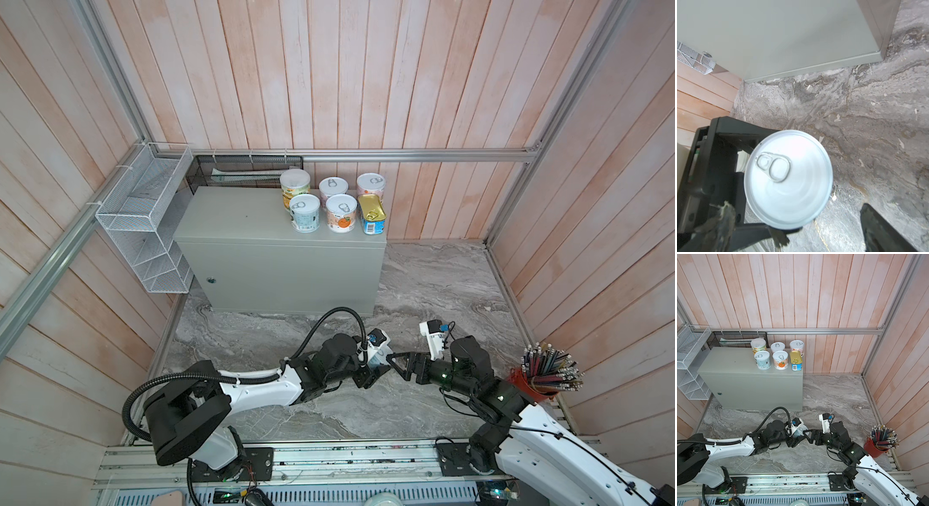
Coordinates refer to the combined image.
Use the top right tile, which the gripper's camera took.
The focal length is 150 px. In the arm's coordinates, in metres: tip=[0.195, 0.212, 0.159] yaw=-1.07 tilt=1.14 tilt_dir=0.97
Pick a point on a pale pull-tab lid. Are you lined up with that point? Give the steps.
Pale pull-tab lid: at (787, 179)
Where the gripper would land if it went straight down: (813, 211)
Offset right in the image: about -0.020 m
Offset up in the image: about 0.022 m
Image right, in the arm's axes = (cos(yaw), sin(yaw)) = (cos(-1.07), sin(-1.07)) = (0.480, -0.877)
Image up, in the arm's axes = (-sin(yaw), cos(yaw)) = (0.877, 0.480)
Move = offset right * image right + offset up * image up = -0.020 * (0.480, -0.877) + 0.022 * (0.877, 0.480) = (0.010, 0.028) m
Target = tip + move = (0.195, 0.212) + (0.010, 0.028) = (0.205, 0.240) m
Length of the move = sqrt(0.010^2 + 0.028^2) = 0.030 m
Lined up (within 0.02 m)? 0.030 >= 0.02, so no
